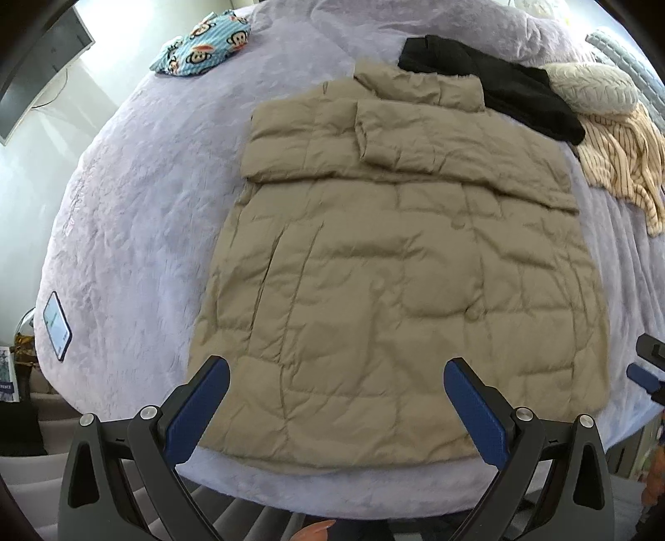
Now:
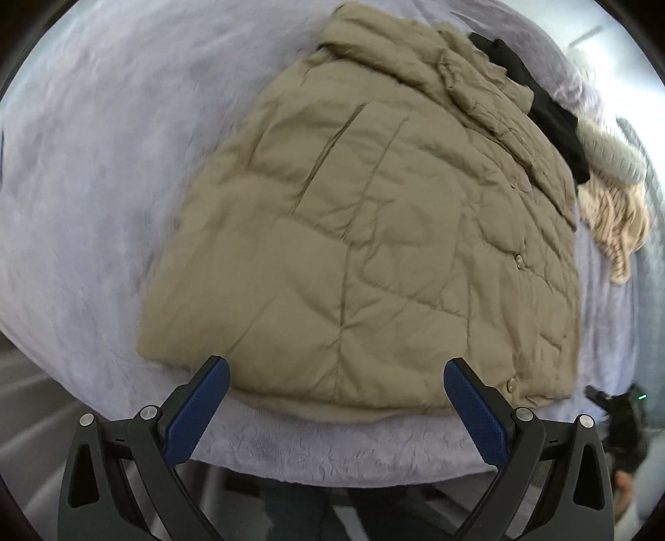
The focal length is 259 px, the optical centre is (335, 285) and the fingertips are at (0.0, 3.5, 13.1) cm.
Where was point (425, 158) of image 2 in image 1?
[336, 266]
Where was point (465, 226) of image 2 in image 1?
[384, 314]
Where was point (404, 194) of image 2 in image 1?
[316, 314]
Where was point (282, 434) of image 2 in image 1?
[275, 481]
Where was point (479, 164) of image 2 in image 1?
[394, 240]
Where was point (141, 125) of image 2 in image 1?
[153, 295]
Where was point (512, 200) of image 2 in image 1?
[446, 256]
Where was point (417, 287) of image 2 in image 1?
[335, 385]
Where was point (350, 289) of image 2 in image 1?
[285, 396]
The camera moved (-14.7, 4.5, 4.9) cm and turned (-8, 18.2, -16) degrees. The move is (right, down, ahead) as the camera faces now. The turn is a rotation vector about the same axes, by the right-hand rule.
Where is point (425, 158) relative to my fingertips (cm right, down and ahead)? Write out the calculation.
Same point in image 1: (336, 266)
Lens distortion: too large to triangulate
Estimated depth ≈ 19.6 cm
Right of the camera ≈ 7.8 cm
Down from the camera ≈ -11.0 cm
Offset = (right, down, depth) − fingertips = (7.8, -11.0, 19.6) − (0.0, 3.5, 13.1) = (7.8, -14.5, 6.5) cm
Between the fingers? no
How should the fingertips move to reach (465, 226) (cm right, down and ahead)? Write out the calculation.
Same point in image 1: (384, 314)
Lens distortion: too large to triangulate
Estimated depth ≈ 19.7 cm
Right of the camera ≈ 11.0 cm
Down from the camera ≈ -5.0 cm
Offset = (right, down, depth) − fingertips = (11.0, -5.0, 19.7) − (0.0, 3.5, 13.1) = (11.0, -8.5, 6.6) cm
Between the fingers? no
